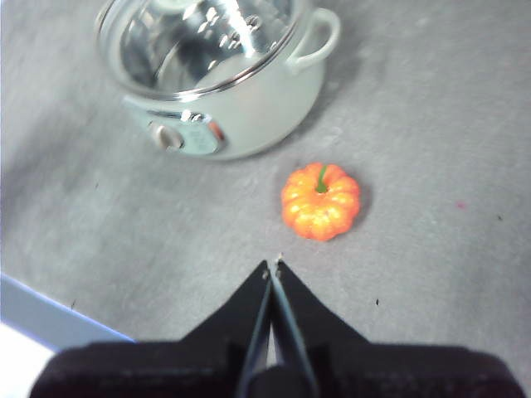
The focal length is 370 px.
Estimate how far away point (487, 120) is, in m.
0.423
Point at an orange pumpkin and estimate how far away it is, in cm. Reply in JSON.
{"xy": [319, 194], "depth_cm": 37.8}
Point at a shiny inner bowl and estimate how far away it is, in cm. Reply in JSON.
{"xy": [161, 46], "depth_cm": 49.9}
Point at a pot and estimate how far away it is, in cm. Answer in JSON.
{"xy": [227, 89], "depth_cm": 35.4}
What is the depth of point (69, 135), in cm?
56.6
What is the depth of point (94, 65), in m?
0.623
